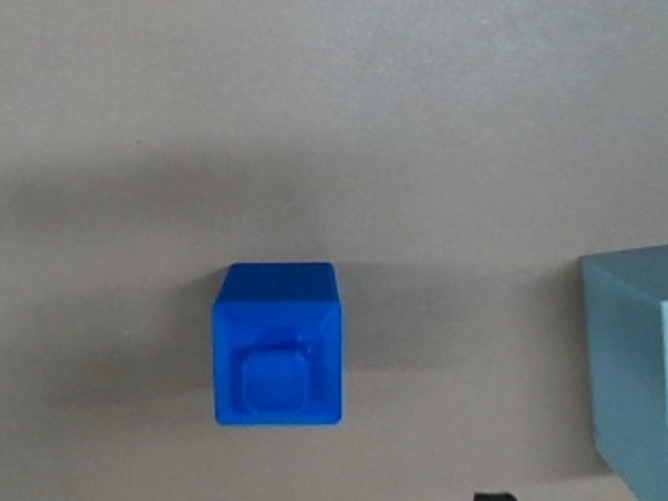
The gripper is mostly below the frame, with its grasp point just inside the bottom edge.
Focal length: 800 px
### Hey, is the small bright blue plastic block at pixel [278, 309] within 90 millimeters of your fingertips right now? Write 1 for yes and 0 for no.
0

